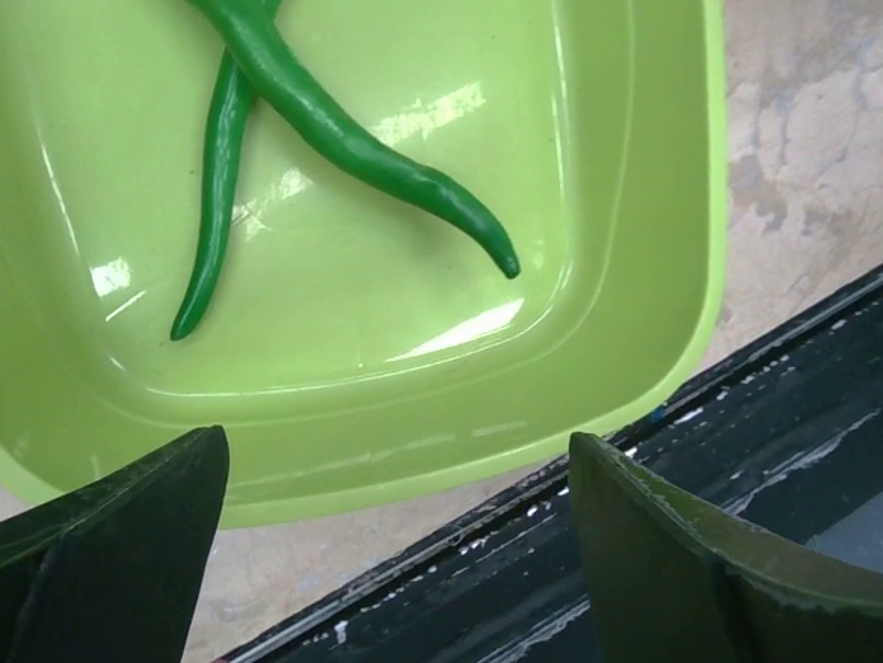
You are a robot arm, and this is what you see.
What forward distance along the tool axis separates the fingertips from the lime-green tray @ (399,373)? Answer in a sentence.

Along the gripper's pointing direction, the lime-green tray @ (399,373) lies ahead of the fingertips by 10.9 centimetres.

